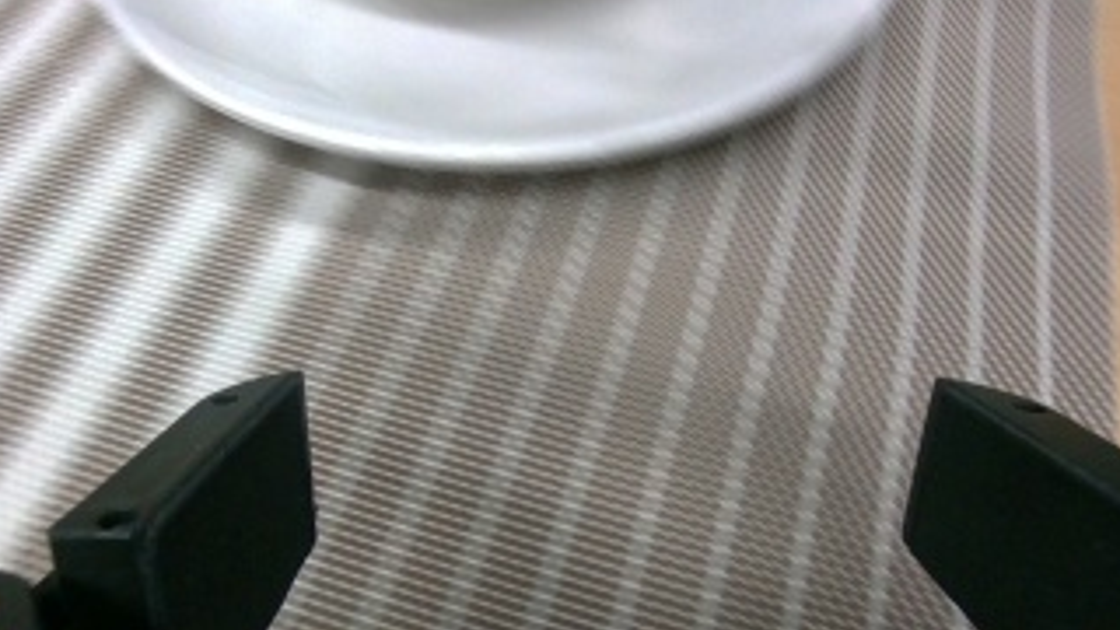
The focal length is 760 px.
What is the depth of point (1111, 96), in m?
0.173
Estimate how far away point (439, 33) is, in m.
0.180
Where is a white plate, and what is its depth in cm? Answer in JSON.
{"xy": [495, 50], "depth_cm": 17.8}
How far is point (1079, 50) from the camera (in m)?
0.180
